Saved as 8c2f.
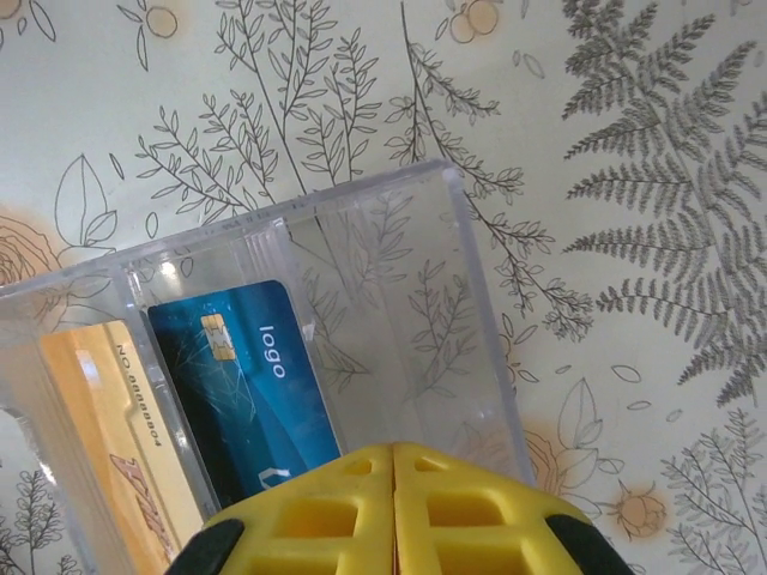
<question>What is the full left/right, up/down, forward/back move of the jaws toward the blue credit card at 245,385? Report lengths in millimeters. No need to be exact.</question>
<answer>left by 32 millimeters, up by 8 millimeters, forward by 16 millimeters</answer>
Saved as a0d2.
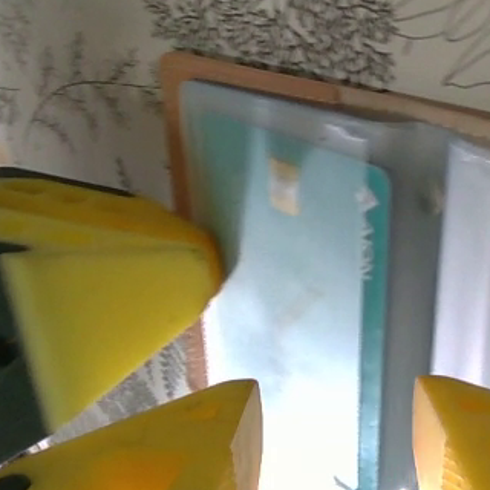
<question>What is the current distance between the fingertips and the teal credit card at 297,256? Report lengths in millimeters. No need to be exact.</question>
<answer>about 37 millimeters</answer>
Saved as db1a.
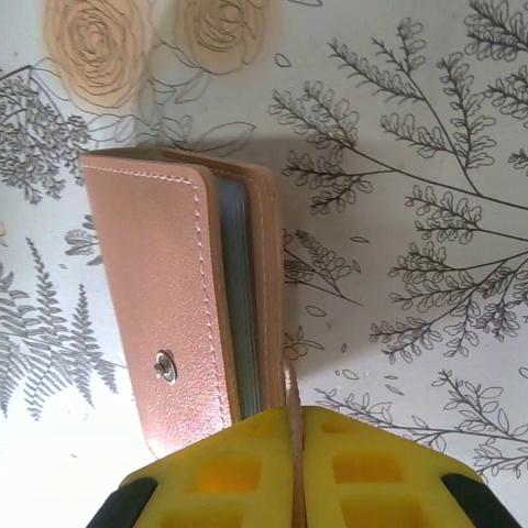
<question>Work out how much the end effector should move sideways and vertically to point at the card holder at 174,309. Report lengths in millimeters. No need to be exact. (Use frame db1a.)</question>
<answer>left by 32 millimeters, up by 13 millimeters</answer>
